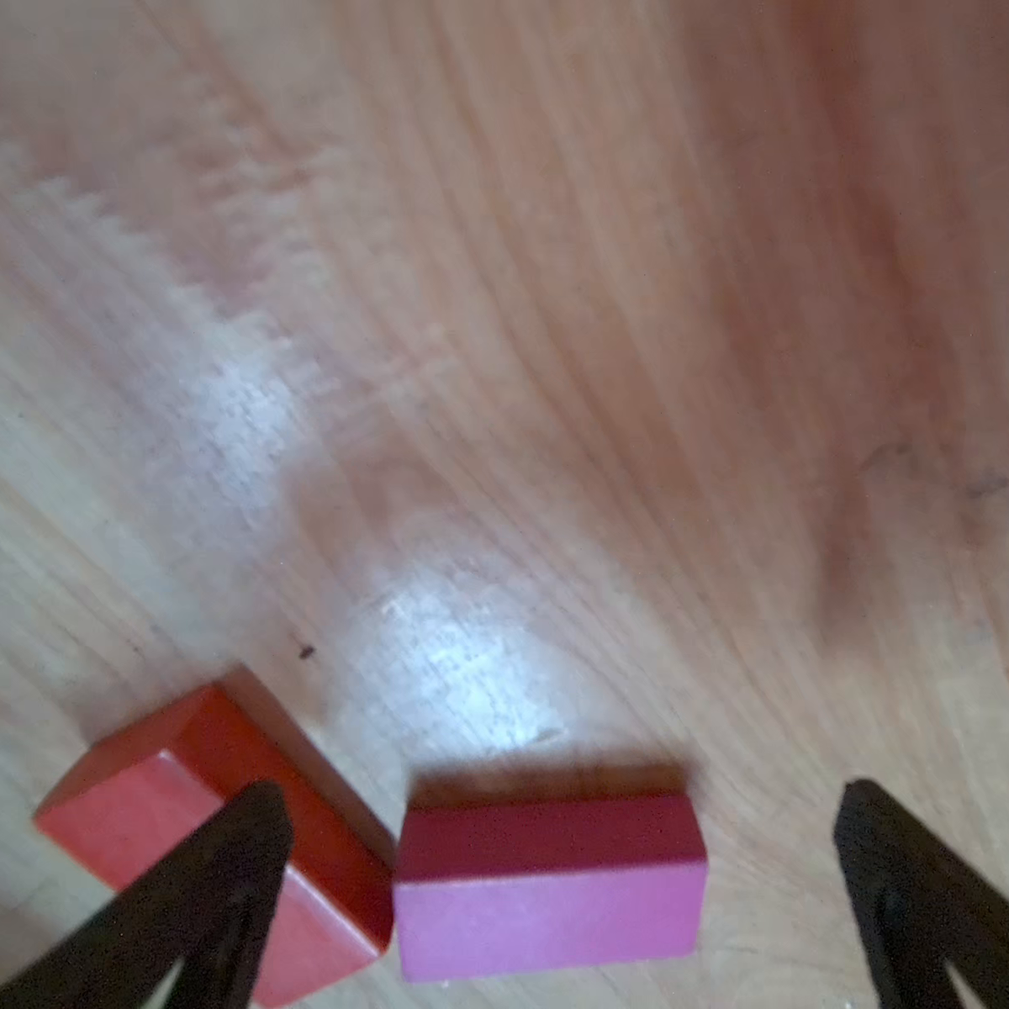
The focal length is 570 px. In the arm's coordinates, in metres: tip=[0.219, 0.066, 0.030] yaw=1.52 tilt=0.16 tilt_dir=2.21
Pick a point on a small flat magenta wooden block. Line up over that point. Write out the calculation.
Small flat magenta wooden block: pixel (550, 881)
Going straight down, the gripper lands at: (547, 727)
Error right in the image ≈ -0.001 m
Error up in the image ≈ -0.024 m
Image right, in the arm's axes = (cos(yaw), sin(yaw)) = (cos(1.52), sin(1.52)) = (0.051, 0.999)
Image up, in the arm's axes = (-sin(yaw), cos(yaw)) = (-0.999, 0.051)
Move = error right × image right + error up × image up = -0.001 × (0.051, 0.999) + (-0.024) × (-0.999, 0.051) = (0.024, -0.002) m
Goal = tip + move = (0.219, 0.066) + (0.024, -0.002) = (0.243, 0.064) m
Distance to move = √(0.024² + (-0.002)²) = 0.024 m
Lined up before the move (within 0.02 m)? 0.024 ≥ 0.02, so no
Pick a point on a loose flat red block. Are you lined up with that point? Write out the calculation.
Loose flat red block: pixel (152, 812)
Going straight down, the gripper lands at: (547, 727)
Error right in the image ≈ -0.067 m
Error up in the image ≈ 0.001 m
Image right, in the arm's axes = (cos(yaw), sin(yaw)) = (cos(1.52), sin(1.52)) = (0.051, 0.999)
Image up, in the arm's axes = (-sin(yaw), cos(yaw)) = (-0.999, 0.051)
Move = error right × image right + error up × image up = -0.067 × (0.051, 0.999) + 0.001 × (-0.999, 0.051) = (-0.004, -0.067) m
Goal = tip + move = (0.219, 0.066) + (-0.004, -0.067) = (0.215, -0.001) m
Distance to move = √((-0.004)² + (-0.067)²) = 0.067 m
Lined up (within 0.02 m)? 0.067 ≥ 0.02, so no
